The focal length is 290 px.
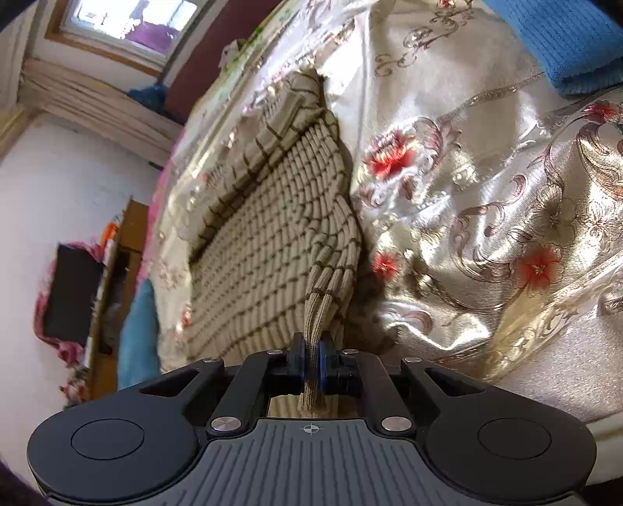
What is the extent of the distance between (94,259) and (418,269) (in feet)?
6.815

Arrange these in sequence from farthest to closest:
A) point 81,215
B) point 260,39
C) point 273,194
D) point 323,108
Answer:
point 81,215 → point 260,39 → point 273,194 → point 323,108

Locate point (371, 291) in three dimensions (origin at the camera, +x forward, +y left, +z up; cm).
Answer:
(19.5, -3.9, -1.4)

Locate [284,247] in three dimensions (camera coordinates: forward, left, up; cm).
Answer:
(29.2, 3.0, 2.3)

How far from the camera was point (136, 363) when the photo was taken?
58.0 cm

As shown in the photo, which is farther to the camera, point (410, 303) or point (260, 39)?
point (260, 39)

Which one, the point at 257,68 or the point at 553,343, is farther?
the point at 257,68

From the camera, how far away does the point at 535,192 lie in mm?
111

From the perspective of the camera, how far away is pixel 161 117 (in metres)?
2.007

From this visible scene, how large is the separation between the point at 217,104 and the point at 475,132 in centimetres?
104.5

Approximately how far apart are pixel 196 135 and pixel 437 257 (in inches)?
44.40

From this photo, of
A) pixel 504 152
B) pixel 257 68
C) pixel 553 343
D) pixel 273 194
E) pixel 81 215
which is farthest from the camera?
pixel 81 215

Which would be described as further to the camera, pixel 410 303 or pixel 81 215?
pixel 81 215

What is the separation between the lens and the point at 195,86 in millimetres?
1861

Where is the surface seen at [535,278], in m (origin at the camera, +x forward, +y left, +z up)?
(0.111, -0.107, -0.004)

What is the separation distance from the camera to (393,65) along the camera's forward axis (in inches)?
9.20

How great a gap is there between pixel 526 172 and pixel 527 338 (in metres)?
0.087

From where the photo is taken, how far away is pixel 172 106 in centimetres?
200.2

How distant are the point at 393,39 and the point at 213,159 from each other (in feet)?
1.687

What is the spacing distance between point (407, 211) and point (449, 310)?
0.235ft

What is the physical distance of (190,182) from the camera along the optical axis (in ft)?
2.339

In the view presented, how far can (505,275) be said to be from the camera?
12.2 centimetres

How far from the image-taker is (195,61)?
1678 mm
